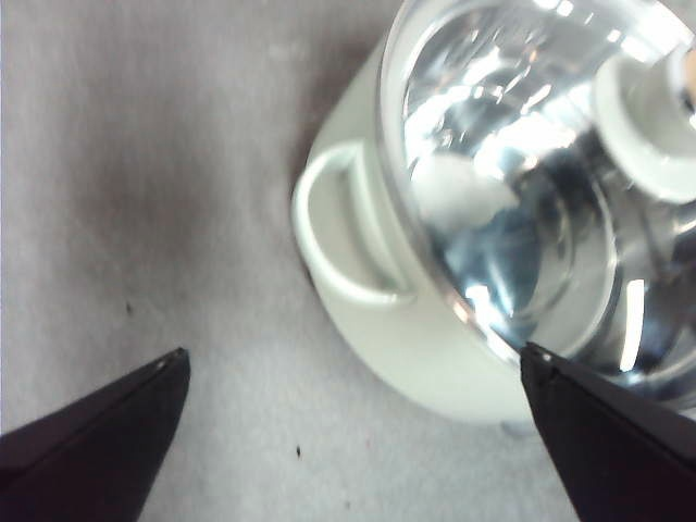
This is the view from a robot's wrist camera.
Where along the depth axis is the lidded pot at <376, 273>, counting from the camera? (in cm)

about 20.5cm

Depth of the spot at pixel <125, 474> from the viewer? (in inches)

about 4.0in

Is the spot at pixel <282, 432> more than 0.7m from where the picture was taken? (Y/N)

N

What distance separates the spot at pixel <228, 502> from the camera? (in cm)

about 26.6cm

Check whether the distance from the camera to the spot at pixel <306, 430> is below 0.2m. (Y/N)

N

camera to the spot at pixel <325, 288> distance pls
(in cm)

about 27.1cm

